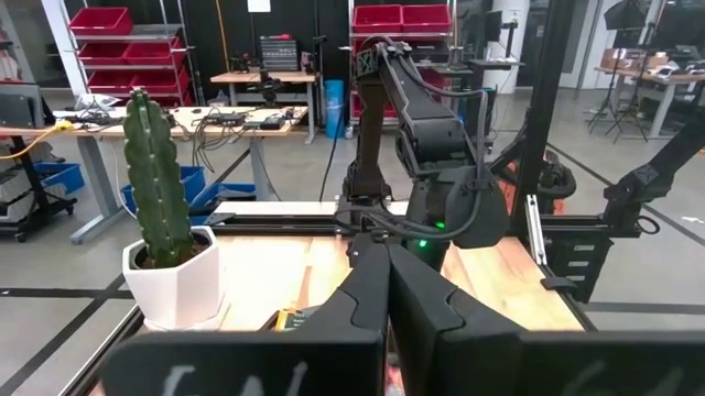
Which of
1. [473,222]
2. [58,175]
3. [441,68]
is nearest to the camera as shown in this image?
[473,222]

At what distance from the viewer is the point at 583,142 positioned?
422.9 centimetres

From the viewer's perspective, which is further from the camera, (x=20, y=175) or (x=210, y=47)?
(x=210, y=47)

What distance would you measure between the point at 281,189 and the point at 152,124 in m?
2.787

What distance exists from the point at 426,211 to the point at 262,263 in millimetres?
458

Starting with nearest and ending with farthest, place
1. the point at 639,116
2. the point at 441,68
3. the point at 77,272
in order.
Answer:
the point at 77,272 < the point at 441,68 < the point at 639,116

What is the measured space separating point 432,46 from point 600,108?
245.8 cm

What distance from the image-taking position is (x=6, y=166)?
2.347 metres

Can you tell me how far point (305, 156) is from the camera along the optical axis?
4.018 metres

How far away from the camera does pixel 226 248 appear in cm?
79.7

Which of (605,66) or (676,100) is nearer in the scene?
(676,100)

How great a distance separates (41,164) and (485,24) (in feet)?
14.233

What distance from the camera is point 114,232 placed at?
255.4 centimetres

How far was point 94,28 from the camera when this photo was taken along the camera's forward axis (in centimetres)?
423.4

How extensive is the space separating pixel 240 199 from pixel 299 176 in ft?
3.166

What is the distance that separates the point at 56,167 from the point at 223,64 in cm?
236.9

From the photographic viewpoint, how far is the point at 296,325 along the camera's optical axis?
0.495 meters

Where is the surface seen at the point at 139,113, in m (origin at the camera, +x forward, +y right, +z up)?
(0.440, -0.269, 0.109)

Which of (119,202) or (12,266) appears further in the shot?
(119,202)

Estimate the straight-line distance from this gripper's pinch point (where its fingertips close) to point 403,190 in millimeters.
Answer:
3174

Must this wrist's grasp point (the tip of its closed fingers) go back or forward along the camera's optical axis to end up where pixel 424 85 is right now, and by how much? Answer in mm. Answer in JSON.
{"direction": "forward", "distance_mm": 353}

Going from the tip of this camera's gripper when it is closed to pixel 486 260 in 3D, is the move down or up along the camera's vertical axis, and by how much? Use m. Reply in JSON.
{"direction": "down", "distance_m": 0.104}

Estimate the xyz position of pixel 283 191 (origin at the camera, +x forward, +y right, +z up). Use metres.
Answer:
(3.156, -0.634, 0.083)

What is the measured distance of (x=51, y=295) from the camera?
76.43 inches

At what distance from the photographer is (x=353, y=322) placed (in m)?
0.061

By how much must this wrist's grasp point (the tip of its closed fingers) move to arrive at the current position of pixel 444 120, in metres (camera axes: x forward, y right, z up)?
(0.301, 0.092, 0.112)

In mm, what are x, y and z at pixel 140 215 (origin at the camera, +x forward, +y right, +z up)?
(489, -297, -19)
